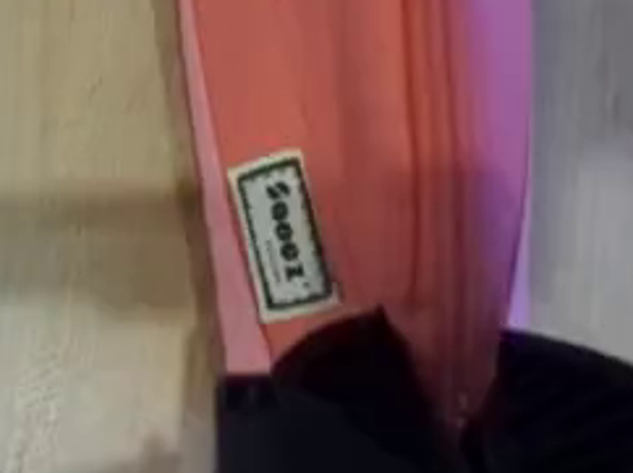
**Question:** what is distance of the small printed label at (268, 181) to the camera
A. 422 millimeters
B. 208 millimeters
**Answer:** B

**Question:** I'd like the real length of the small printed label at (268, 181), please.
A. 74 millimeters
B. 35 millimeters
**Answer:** B

